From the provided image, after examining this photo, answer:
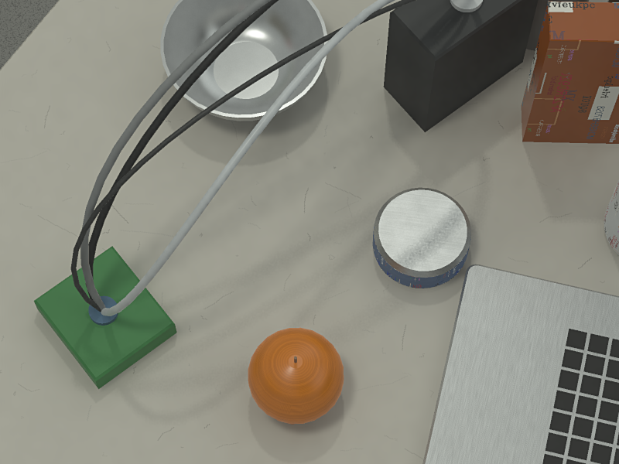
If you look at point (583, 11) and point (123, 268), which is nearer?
point (583, 11)

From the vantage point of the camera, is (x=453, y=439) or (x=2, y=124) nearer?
(x=453, y=439)

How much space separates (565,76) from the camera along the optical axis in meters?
1.340

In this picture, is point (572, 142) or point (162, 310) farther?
point (572, 142)

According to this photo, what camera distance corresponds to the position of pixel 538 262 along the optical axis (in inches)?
55.44

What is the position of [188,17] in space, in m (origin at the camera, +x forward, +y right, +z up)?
(1.468, -0.112, 0.198)

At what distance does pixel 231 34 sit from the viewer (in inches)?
48.12

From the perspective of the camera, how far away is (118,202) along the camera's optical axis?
143.2 cm

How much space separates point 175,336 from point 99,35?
0.311 m

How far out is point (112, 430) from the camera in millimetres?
1348

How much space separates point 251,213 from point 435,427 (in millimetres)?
256

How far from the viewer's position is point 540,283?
138.7cm

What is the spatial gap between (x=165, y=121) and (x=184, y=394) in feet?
0.865

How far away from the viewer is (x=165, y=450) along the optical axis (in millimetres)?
1341

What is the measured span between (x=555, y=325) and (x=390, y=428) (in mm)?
169

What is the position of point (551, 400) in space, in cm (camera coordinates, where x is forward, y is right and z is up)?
(134.6, 20.4, -14.2)

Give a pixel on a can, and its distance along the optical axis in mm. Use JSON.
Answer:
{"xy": [421, 237], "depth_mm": 1380}

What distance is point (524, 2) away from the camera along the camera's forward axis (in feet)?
4.485
